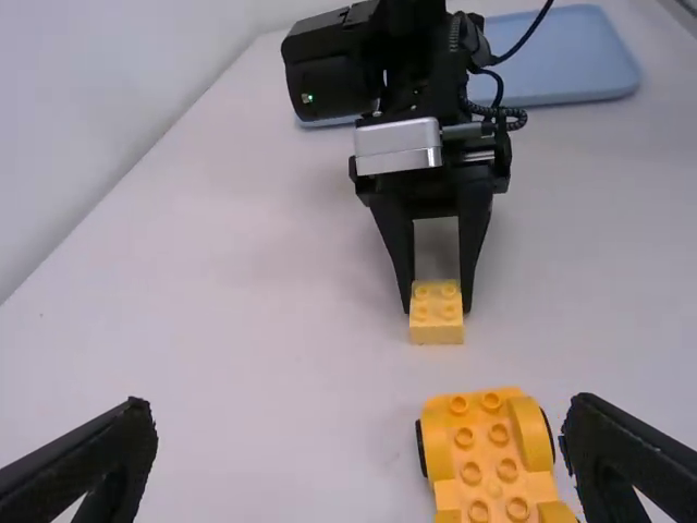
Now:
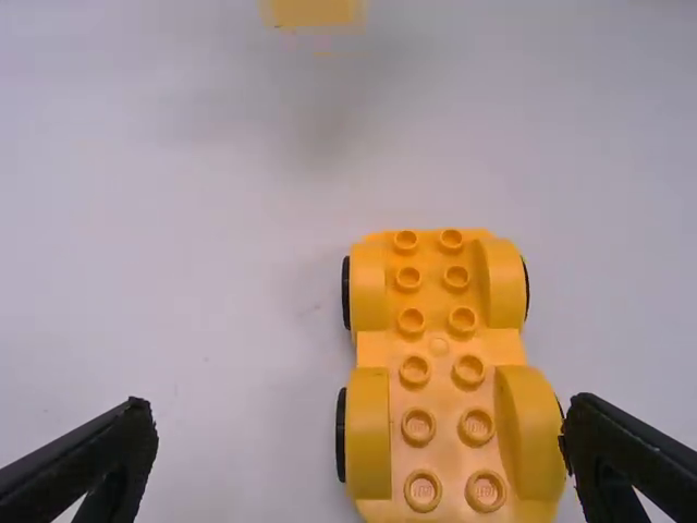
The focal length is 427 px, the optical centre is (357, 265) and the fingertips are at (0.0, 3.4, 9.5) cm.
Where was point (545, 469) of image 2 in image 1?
out of view
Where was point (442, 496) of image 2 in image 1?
out of view
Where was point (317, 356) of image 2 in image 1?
[405, 500]
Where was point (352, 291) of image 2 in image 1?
[426, 448]
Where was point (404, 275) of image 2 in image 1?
[461, 433]
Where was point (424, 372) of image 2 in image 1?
[485, 511]
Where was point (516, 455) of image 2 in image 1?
out of view
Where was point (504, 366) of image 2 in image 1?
[543, 503]
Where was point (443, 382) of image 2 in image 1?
[500, 519]
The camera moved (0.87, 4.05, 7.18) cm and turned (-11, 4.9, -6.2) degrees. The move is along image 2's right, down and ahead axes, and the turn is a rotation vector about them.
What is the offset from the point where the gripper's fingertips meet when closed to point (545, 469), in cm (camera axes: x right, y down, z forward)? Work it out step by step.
In image 1: out of view, so can't triangulate
Depth by eye ≈ 10.5 cm
Right of the camera = (x − centre x) × depth ÷ focal length = (545 − 357) × 10.5 ÷ 427 = 4.6 cm
Down from the camera = (y − centre y) × depth ÷ focal length = (469 − 265) × 10.5 ÷ 427 = 5.0 cm
From the fingertips = (right, down, depth) − fingertips = (4.6, 5.0, 10.5) − (0.0, 3.4, 9.5) = (4.6, 1.6, 1.0) cm
Is that point where the fingertips would close? no
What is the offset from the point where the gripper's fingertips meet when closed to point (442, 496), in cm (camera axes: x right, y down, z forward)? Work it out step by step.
In image 1: out of view, so can't triangulate
Depth by eye ≈ 10.9 cm
Right of the camera = (x − centre x) × depth ÷ focal length = (442 − 357) × 10.9 ÷ 427 = 2.2 cm
Down from the camera = (y − centre y) × depth ÷ focal length = (496 − 265) × 10.9 ÷ 427 = 5.9 cm
From the fingertips = (right, down, depth) − fingertips = (2.2, 5.9, 10.9) − (0.0, 3.4, 9.5) = (2.2, 2.5, 1.4) cm
Is that point where the fingertips would close? no
